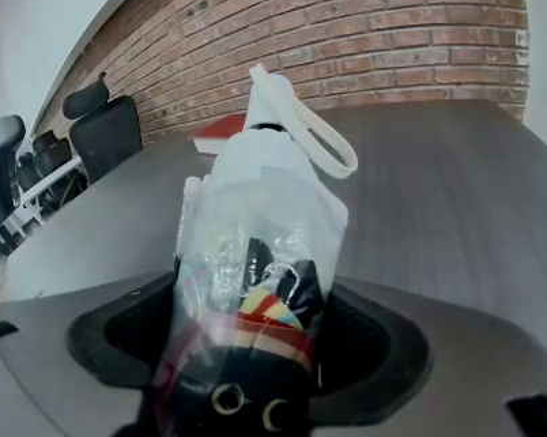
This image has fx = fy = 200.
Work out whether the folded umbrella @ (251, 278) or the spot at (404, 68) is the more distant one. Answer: The spot at (404, 68)
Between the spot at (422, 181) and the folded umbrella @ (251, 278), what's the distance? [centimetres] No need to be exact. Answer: 29 cm
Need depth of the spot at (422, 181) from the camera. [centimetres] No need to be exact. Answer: 25 cm
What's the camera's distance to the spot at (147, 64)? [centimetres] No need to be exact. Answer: 71 cm
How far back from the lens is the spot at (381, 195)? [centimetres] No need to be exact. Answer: 26 cm
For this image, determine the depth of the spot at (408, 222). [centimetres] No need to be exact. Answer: 22 cm
